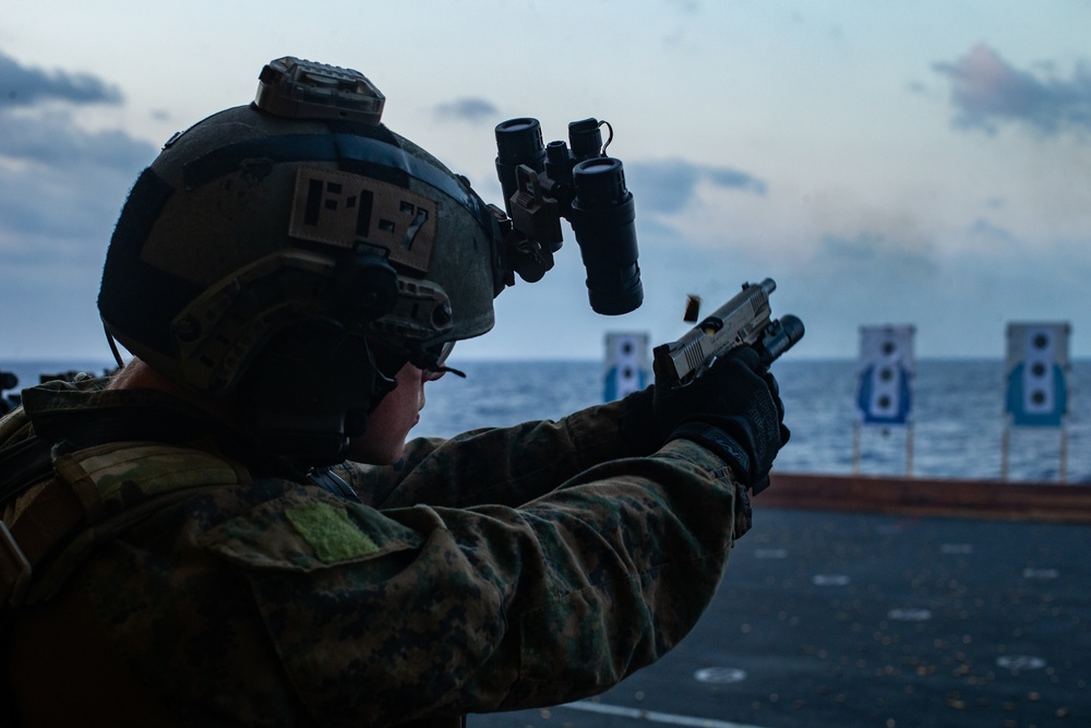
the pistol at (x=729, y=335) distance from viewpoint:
56 in.
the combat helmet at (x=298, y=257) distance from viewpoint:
44 in.
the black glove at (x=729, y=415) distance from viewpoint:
50 in.
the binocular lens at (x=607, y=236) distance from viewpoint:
49 in.
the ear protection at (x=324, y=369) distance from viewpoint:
43 in.
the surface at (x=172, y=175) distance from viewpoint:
45 in.
